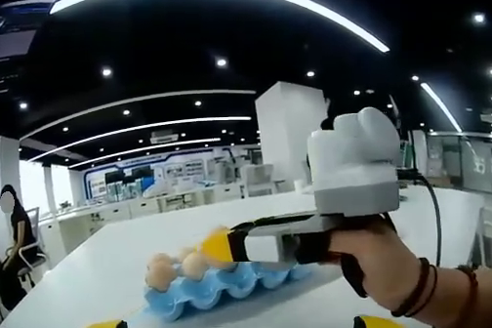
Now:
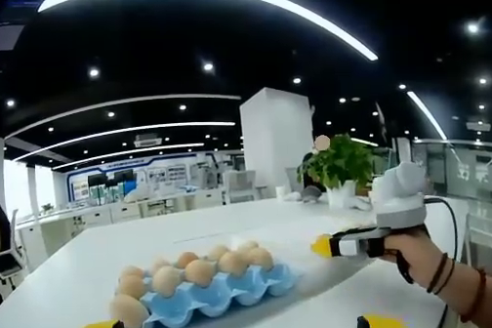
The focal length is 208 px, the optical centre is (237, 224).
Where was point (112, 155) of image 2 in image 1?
[129, 152]
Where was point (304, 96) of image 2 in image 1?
[318, 89]
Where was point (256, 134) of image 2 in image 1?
[271, 128]
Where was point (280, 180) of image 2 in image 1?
[298, 173]
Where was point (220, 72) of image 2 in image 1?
[232, 68]
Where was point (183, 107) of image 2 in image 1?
[198, 103]
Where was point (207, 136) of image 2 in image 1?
[223, 131]
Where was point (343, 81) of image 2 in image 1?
[356, 73]
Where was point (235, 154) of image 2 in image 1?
[252, 149]
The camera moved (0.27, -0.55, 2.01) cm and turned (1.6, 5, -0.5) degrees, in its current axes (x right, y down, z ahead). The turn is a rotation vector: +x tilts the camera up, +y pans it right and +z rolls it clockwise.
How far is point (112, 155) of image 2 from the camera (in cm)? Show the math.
In image 1: (129, 152)
Lens distortion: too large to triangulate
Depth ≈ 506.8 cm
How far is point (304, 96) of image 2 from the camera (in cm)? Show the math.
In image 1: (318, 89)
Lens distortion: too large to triangulate
Depth ≈ 374.8 cm
